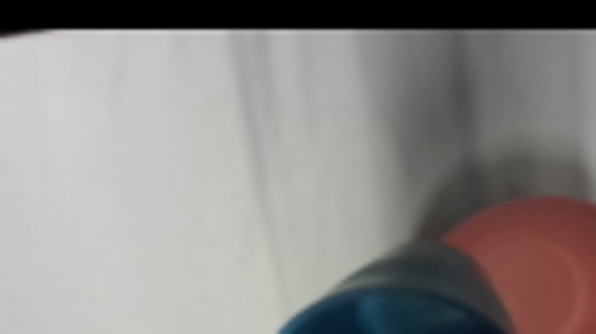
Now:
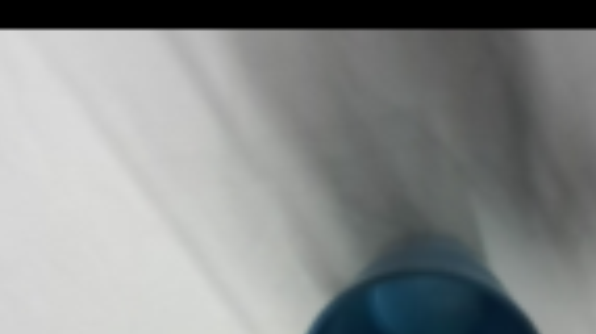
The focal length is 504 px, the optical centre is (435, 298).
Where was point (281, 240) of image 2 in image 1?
[102, 231]
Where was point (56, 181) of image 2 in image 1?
out of view
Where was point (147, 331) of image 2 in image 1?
out of view
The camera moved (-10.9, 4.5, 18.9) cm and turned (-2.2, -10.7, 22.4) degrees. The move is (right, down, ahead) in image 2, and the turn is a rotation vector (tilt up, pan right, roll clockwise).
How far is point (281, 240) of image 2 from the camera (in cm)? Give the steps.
Same point in image 1: (102, 231)
Lens distortion: small
Corrected for the turn = (102, 231) rotated by (2.2, 10.7, -22.4) degrees = (218, 322)
Disparity in y = 322 − 240 = 82 px
Pixels from centre = 322 − 298 = 24 px
Depth = (focal length × move down − pixels from centre × move ahead) / disparity = (504 × 4.5 − 24 × 18.9) / 82 = (2268 − 453.6) / 82 = 1814.4 / 82 = 22.1 cm
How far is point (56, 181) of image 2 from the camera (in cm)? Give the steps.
Same point in image 1: out of view, so can't triangulate
Depth ≈ 21.5 cm
